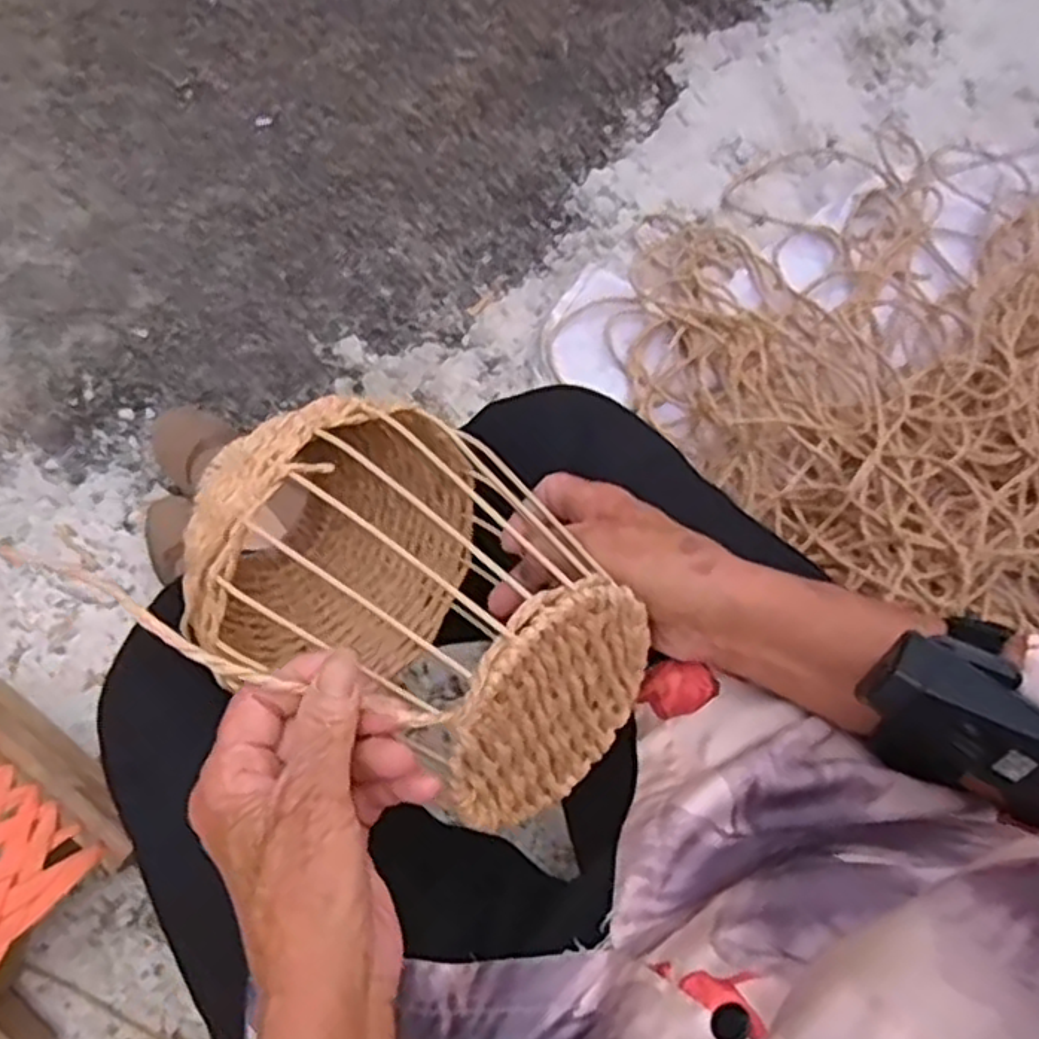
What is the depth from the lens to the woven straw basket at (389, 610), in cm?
44.8
